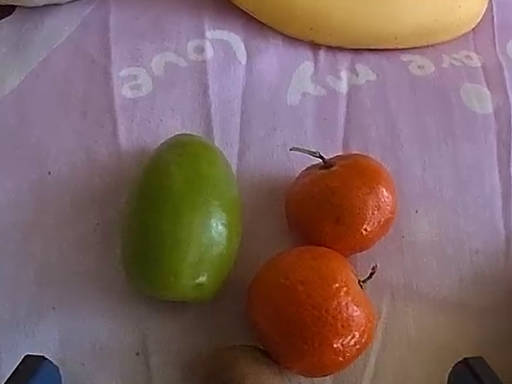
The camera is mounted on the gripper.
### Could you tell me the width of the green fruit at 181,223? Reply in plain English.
The real width of the green fruit at 181,223 is roughly 34 millimeters.

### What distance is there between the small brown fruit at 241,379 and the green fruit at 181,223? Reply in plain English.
The distance separating the small brown fruit at 241,379 and the green fruit at 181,223 is roughly 48 millimeters.

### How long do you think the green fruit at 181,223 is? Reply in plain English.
At its longest, the green fruit at 181,223 measures roughly 51 millimeters.

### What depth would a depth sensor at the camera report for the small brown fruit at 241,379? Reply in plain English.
The depth of the small brown fruit at 241,379 is 140 millimeters.

